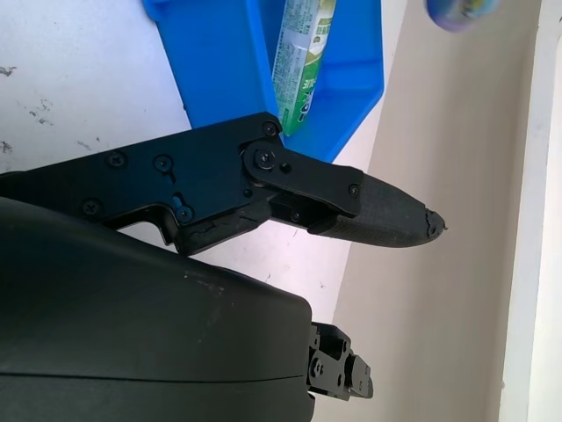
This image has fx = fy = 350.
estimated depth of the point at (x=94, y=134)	18 cm
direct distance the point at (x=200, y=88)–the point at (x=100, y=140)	7 cm
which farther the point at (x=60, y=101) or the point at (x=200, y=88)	the point at (x=200, y=88)
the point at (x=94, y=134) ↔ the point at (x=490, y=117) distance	51 cm
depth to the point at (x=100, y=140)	18 cm
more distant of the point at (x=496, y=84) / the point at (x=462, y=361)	the point at (x=496, y=84)
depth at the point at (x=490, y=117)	49 cm
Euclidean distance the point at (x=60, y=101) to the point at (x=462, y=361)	48 cm
